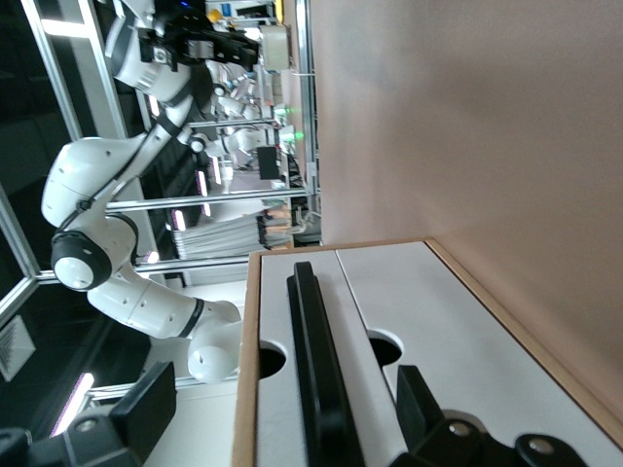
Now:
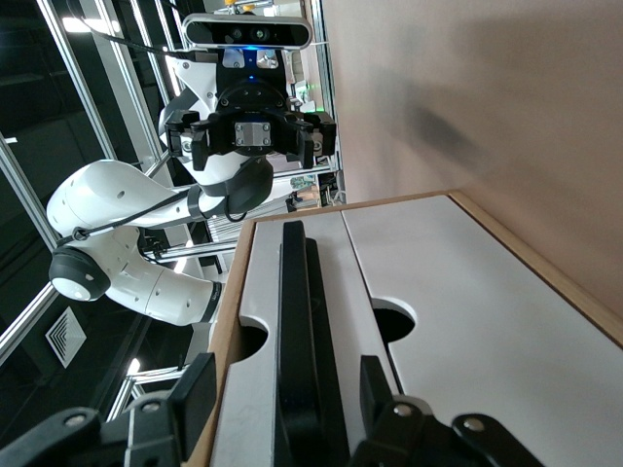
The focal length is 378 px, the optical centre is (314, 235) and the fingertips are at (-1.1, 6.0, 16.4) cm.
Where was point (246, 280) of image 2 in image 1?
[261, 309]
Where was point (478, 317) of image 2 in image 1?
[450, 349]
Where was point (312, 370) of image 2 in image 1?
[336, 385]
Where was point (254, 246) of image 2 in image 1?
[263, 279]
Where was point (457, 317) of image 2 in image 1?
[434, 348]
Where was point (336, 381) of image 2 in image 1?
[347, 395]
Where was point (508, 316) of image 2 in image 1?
[472, 349]
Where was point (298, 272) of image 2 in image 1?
[313, 306]
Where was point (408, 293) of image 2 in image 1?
[395, 326]
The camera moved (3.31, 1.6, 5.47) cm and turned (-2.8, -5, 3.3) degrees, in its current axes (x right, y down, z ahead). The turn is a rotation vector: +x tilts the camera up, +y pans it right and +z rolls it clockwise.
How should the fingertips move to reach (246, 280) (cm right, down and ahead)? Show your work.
Match in image 1: (261, 309)
Lens distortion: small
Corrected for the turn = (261, 309) rotated by (2.8, 5, -3.3) degrees = (298, 291)
Shift in x = 298 - 246 = 52 px
Pixels from centre = 298 - 314 = -16 px
Depth = (focal length · move right - pixels from centre · move ahead) / shift = (378 · 3.31 - (-16) · 5.47) / 52 = (1251.18 - (-87.52)) / 52 = 1338.7 / 52 = 25.7 cm
Right of the camera = (x - centre x) · depth / focal length = (246 - 314) · 25.7 / 378 = -4.6 cm
Down from the camera = (y - centre y) · depth / focal length = (280 - 235) · 25.7 / 378 = 3.1 cm
Offset = (right, down, depth) - fingertips = (-4.6, 3.1, 25.7) - (-1.1, 6.0, 16.4) = (-3.5, -2.9, 9.3) cm
Between the fingers? no
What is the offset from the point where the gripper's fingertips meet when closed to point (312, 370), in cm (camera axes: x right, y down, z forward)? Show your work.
Match in image 1: (336, 385)
Lens distortion: small
Corrected for the turn = (336, 385) rotated by (2.8, 5, -3.3) degrees = (377, 363)
Shift in x = 377 - 312 = 65 px
Pixels from centre = 377 - 314 = 63 px
Depth = (focal length · move right - pixels from centre · move ahead) / shift = (378 · 3.31 - 63 · 5.47) / 65 = (1251.18 - 344.61) / 65 = 906.57 / 65 = 13.9 cm
Right of the camera = (x - centre x) · depth / focal length = (312 - 314) · 13.9 / 378 = -0.1 cm
Down from the camera = (y - centre y) · depth / focal length = (370 - 235) · 13.9 / 378 = 5.0 cm
Offset = (right, down, depth) - fingertips = (-0.1, 5.0, 13.9) - (-1.1, 6.0, 16.4) = (1.0, -1.0, -2.5) cm
Between the fingers? maybe
